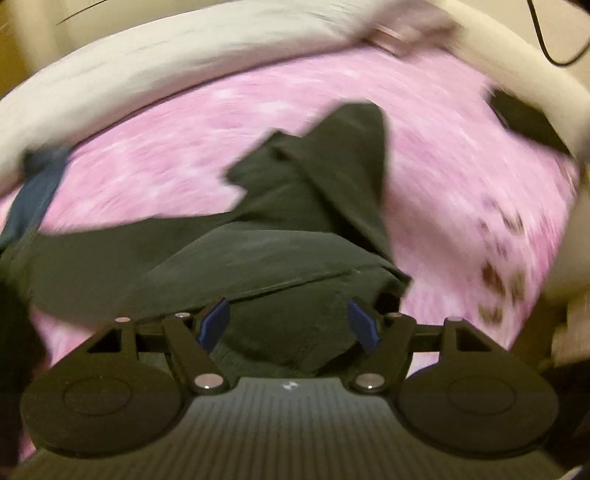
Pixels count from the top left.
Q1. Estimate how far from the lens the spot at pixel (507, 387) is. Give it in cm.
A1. 4.6 cm

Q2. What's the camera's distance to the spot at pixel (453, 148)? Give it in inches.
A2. 15.8 in

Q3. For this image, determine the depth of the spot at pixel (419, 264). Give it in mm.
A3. 289 mm

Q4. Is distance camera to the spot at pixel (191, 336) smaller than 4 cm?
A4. No

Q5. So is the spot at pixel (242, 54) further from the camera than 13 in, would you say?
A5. Yes

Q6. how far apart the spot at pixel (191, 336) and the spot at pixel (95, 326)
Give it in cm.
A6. 25.5 cm

